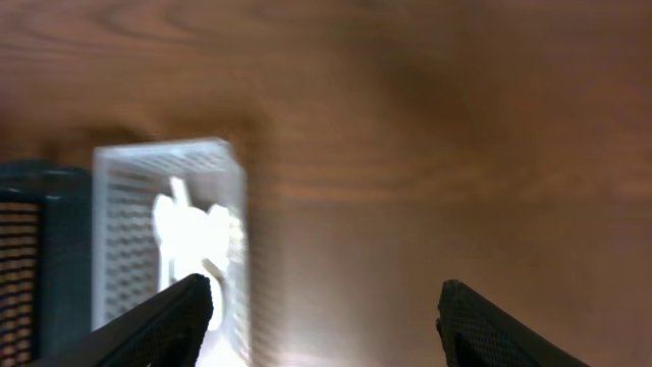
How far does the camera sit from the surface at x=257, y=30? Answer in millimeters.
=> 412 mm.
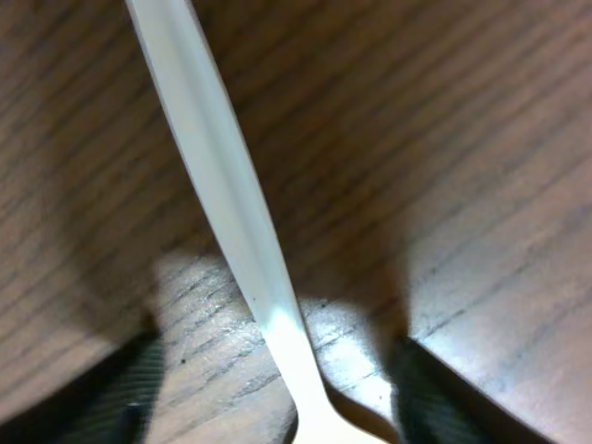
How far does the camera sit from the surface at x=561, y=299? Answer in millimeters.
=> 92 mm.
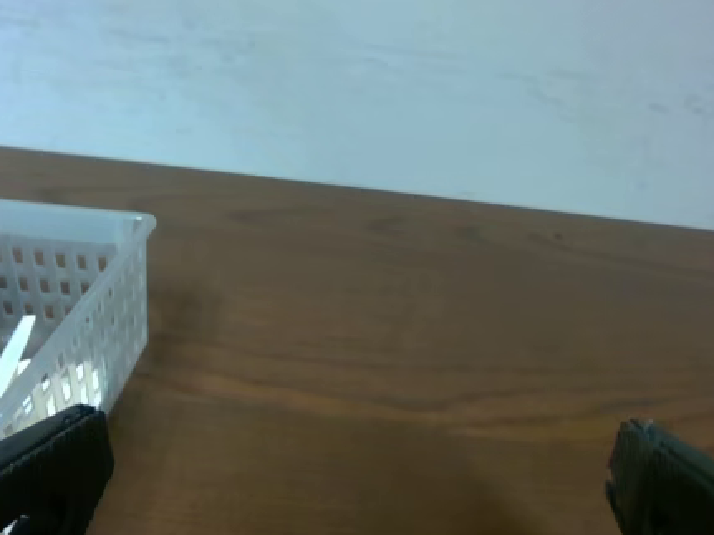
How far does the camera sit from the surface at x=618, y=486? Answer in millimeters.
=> 94 mm.
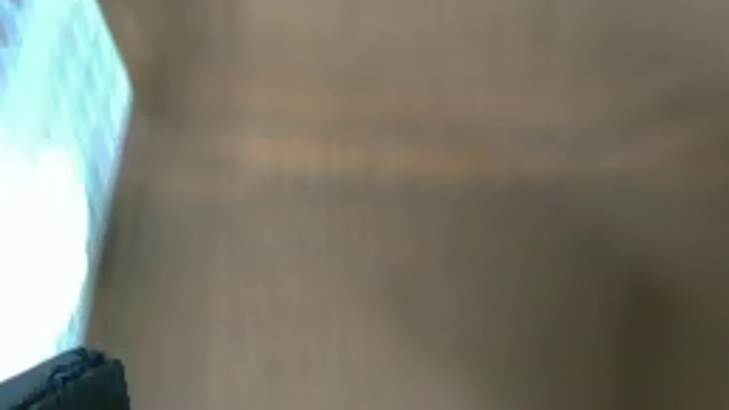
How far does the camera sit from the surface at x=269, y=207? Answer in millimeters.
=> 361 mm.
